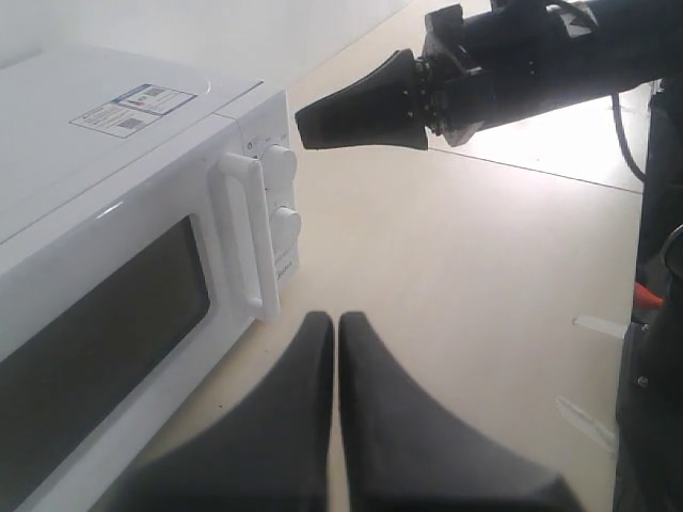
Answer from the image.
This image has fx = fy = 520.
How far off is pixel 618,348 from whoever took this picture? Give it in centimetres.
58.7 centimetres
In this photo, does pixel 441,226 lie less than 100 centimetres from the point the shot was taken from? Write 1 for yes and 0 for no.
1
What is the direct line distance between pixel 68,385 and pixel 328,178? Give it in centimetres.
58.9 centimetres
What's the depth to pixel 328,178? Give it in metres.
0.902 metres
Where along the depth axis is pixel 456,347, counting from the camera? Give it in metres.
0.599 metres
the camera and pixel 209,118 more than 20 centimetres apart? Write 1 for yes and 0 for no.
1
